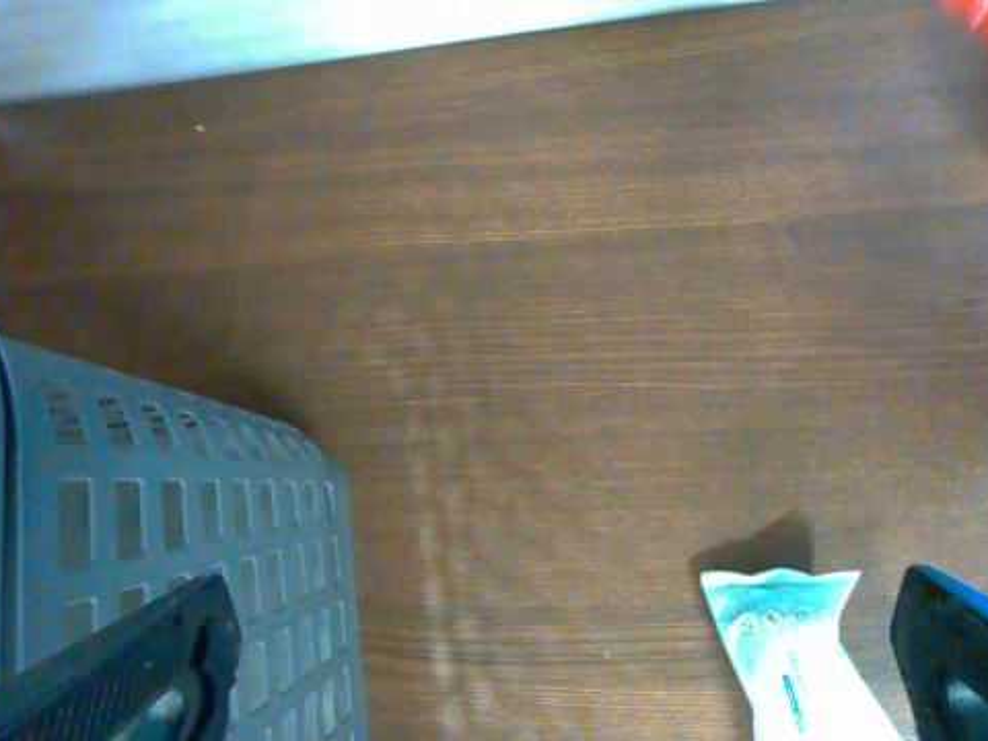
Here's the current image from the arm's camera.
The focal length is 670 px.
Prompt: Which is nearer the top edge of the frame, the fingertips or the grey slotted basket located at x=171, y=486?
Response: the grey slotted basket located at x=171, y=486

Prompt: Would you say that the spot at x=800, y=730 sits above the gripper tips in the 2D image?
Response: no

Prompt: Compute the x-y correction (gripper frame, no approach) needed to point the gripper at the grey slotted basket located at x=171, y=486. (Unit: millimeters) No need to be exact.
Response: 157 left, then 83 down

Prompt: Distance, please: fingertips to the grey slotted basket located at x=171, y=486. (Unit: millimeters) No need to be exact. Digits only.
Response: 229

